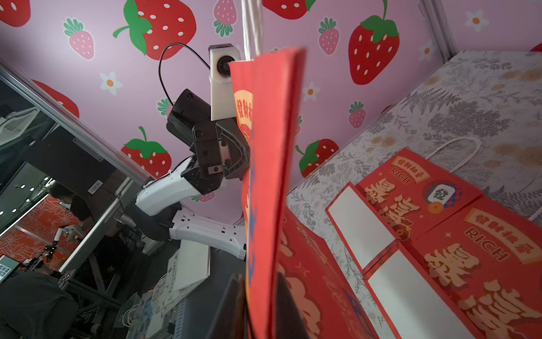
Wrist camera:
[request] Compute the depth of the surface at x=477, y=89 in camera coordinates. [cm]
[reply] 59.7
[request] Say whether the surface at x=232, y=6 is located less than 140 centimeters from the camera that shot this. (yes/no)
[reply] Yes
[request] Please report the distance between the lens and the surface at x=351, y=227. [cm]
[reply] 57.2
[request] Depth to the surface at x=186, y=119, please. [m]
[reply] 0.325
